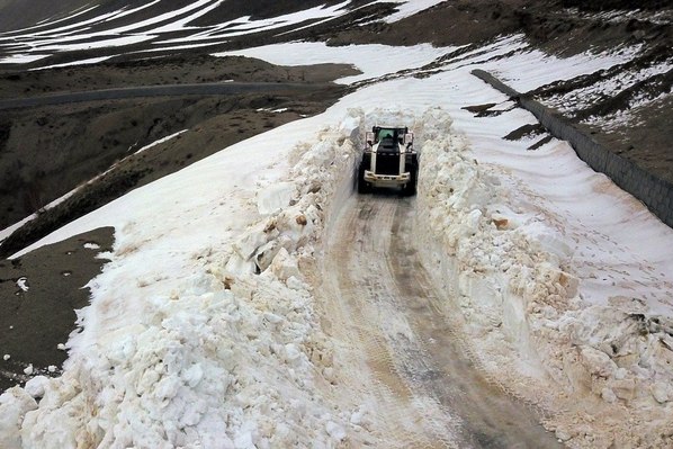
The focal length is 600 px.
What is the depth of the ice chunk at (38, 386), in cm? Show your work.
Edges: (41, 375), (32, 397)
Actual size ≈ 30.3 cm
Apparent size = √((41 - 32)² + (397 - 375)²) = 24 px
Depth = focal length × actual size / apparent size = 600 × 30.3 / 24 = 757.5 cm
